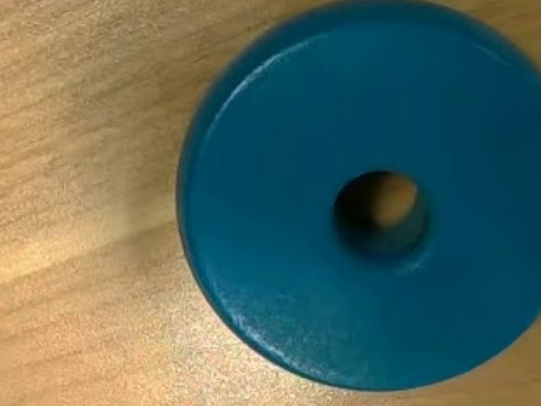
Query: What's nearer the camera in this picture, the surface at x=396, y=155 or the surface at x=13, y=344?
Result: the surface at x=396, y=155
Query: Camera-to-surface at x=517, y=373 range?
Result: 13.5 cm
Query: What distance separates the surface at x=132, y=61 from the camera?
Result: 12.2 cm
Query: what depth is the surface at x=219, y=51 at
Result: 12.0 cm
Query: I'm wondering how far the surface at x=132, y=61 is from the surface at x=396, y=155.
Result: 5.1 cm
